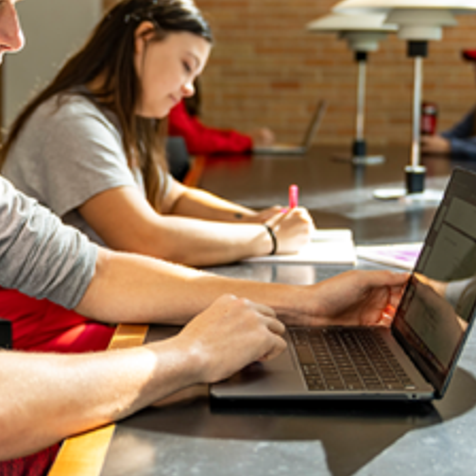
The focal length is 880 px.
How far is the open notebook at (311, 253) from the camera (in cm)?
172.6
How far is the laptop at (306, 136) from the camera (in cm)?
398.9
